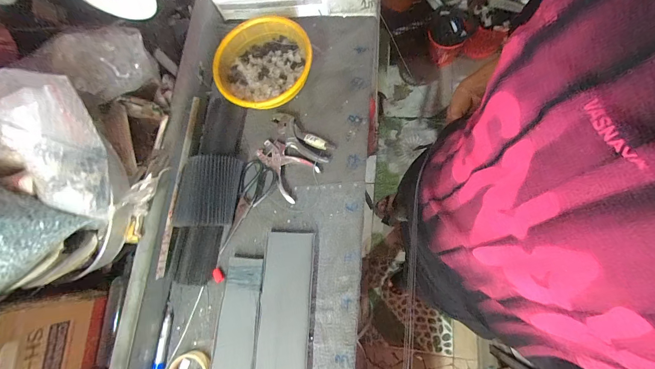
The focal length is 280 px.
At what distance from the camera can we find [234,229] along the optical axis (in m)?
0.64

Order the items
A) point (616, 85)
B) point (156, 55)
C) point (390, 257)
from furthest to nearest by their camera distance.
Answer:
point (390, 257), point (156, 55), point (616, 85)

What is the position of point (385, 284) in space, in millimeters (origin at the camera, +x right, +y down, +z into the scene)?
(285, 484, 1380)

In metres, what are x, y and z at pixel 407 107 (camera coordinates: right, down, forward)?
(0.450, -0.433, 1.587)

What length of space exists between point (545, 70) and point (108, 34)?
712mm

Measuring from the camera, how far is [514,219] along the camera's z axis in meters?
0.24

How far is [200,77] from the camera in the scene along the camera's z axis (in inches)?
27.97

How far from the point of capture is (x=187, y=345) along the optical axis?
0.60 m

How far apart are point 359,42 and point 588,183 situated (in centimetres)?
64.3

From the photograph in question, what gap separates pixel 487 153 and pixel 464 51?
1491 millimetres

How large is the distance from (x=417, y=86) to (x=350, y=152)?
1149 mm

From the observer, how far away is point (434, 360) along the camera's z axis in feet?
4.20

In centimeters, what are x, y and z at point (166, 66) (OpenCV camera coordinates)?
(-37.5, -27.4, 66.1)

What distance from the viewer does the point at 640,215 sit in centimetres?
16.0

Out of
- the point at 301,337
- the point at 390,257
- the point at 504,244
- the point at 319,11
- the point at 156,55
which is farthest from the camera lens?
the point at 390,257

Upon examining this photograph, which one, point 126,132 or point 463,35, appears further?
point 463,35

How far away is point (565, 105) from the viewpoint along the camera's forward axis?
19.4 cm

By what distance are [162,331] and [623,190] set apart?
740 mm

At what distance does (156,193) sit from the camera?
23.41 inches

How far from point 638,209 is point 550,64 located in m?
0.11

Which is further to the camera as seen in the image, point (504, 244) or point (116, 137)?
point (116, 137)

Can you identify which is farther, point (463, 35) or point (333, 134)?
point (463, 35)

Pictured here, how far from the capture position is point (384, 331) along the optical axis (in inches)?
51.45
